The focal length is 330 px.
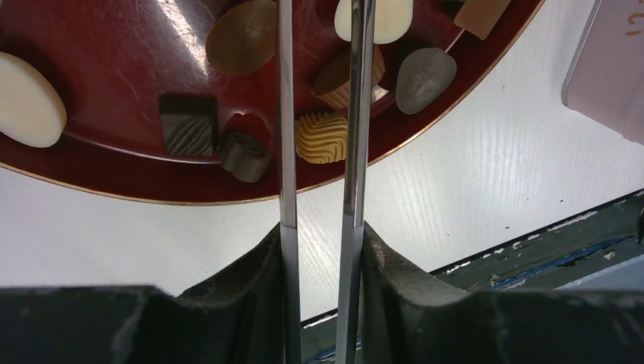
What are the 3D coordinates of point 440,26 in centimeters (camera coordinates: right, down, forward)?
(5.5, -7.6, 15.9)

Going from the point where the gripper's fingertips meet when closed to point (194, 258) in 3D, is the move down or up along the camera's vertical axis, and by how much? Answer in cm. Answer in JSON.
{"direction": "down", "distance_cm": 3.5}

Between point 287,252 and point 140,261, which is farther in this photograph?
point 140,261

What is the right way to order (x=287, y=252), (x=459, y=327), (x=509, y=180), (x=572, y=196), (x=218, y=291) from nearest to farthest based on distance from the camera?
(x=459, y=327)
(x=218, y=291)
(x=287, y=252)
(x=509, y=180)
(x=572, y=196)

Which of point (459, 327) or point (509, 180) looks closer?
point (459, 327)

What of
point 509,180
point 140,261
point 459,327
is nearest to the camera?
point 459,327

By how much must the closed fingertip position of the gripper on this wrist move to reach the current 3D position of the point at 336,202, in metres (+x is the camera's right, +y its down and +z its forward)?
(0.008, -0.005, 0.078)

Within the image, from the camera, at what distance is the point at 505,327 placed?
0.104ft

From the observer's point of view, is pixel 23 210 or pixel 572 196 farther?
pixel 572 196

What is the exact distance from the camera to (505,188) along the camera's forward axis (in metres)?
0.255

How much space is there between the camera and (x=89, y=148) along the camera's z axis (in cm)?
16.1

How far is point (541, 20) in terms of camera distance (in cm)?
17.7

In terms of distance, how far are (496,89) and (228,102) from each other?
6.18 inches

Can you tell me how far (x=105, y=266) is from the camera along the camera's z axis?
0.721 ft

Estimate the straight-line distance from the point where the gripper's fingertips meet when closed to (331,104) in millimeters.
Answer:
58

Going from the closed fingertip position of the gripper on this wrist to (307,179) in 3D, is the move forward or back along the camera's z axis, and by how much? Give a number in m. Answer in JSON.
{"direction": "forward", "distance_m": 0.031}

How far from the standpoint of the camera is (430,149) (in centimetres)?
21.5

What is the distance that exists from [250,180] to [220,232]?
7.3cm

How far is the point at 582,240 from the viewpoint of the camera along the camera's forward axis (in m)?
0.323

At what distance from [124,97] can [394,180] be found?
0.538 ft

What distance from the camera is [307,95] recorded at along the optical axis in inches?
6.78

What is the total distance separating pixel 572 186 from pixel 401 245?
151 millimetres

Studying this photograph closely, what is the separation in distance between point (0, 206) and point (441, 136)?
0.259 m

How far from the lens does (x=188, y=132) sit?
0.509 ft

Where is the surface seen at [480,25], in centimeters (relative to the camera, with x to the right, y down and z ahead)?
(7.1, -7.4, 15.2)

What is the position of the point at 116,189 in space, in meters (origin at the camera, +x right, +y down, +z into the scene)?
(-0.102, 0.003, 0.158)

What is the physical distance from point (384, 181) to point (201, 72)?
0.430ft
